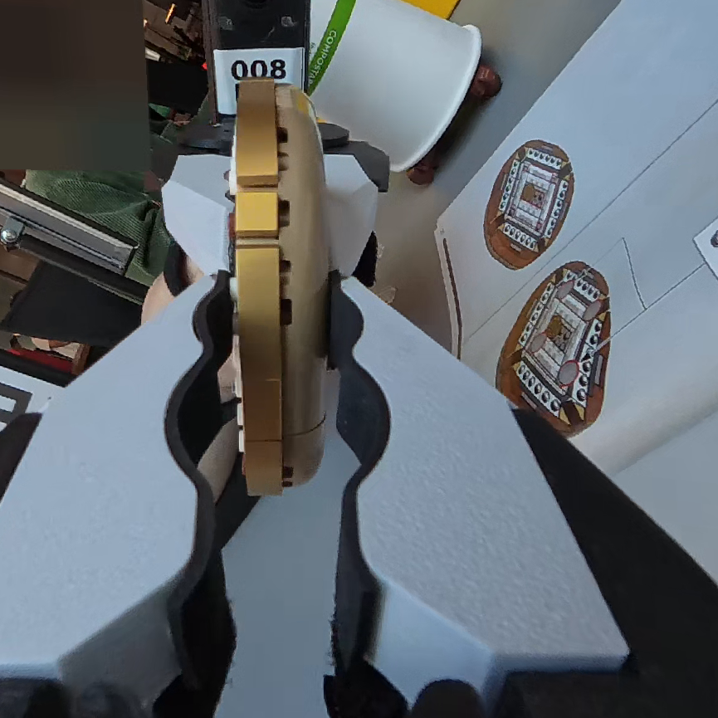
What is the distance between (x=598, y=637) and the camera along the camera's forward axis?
70mm

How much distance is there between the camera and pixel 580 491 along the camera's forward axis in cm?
8.6

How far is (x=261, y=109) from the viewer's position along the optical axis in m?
0.13

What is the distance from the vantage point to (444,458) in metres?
0.09

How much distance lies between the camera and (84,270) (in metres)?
0.87

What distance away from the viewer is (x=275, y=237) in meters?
0.12

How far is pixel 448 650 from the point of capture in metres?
0.07
